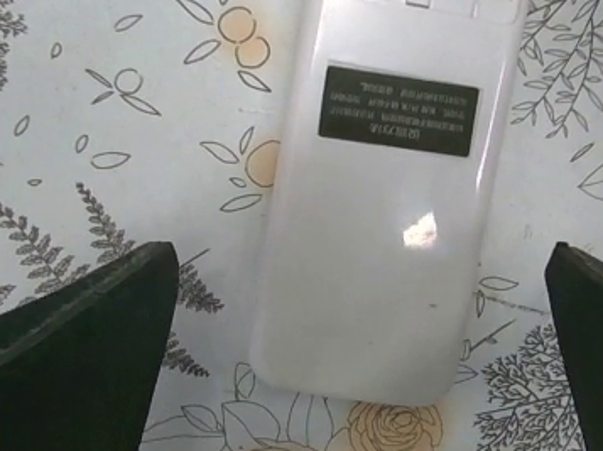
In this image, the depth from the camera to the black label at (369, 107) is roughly 6 inches.
